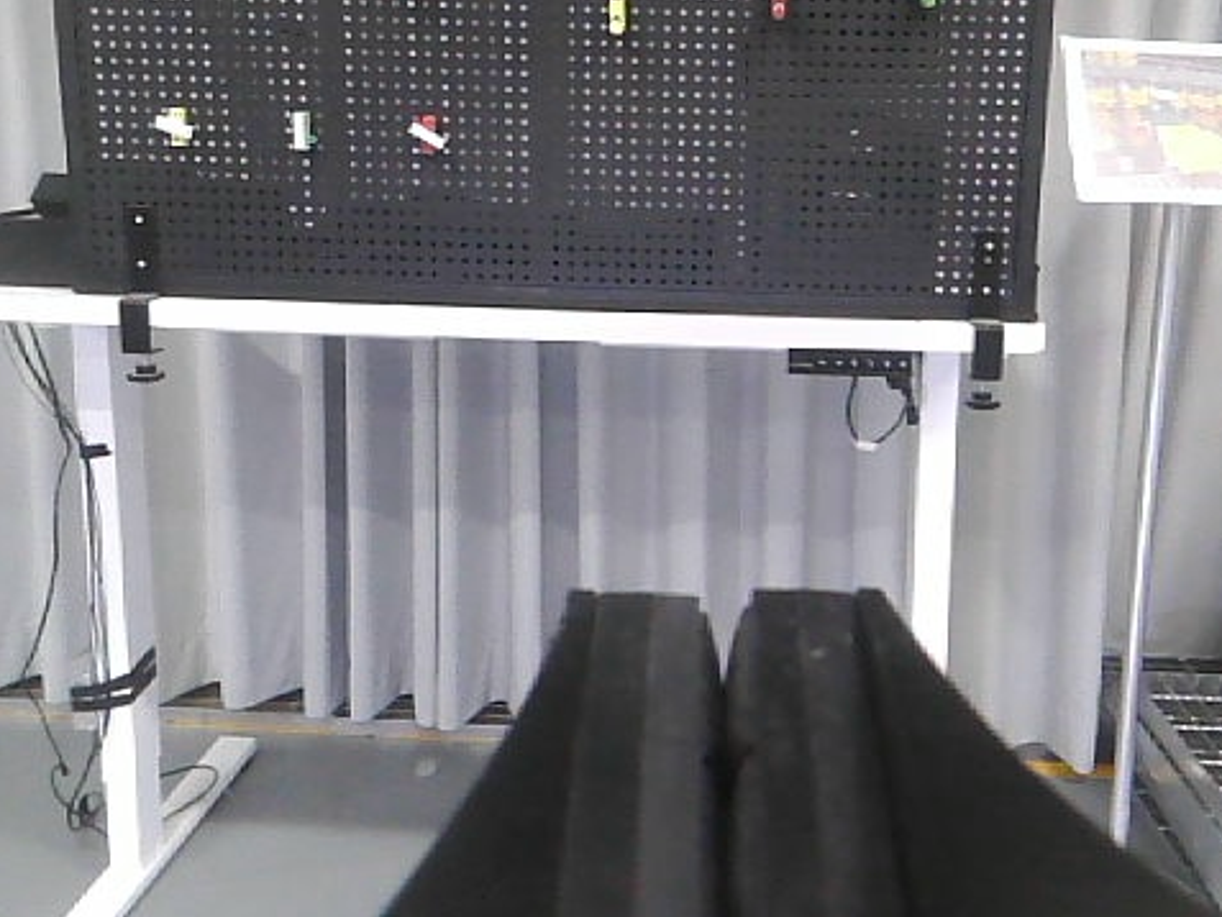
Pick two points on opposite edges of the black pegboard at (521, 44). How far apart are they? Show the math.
Actual span: about 98.3 cm
Edge pixels: (62, 44), (1049, 44)
Span in pixels = 1049 - 62 = 987 px
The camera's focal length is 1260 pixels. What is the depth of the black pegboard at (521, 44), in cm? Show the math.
Distance = focal length * actual span / span in pixels = 1260 * 98.3 / 987 = 125.5 cm
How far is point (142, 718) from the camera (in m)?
1.734
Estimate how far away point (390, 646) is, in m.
2.177
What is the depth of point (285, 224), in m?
1.317
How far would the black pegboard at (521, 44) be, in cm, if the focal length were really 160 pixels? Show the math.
Distance = focal length * actual span / span in pixels = 160 * 98.3 / 987 = 15.9 cm
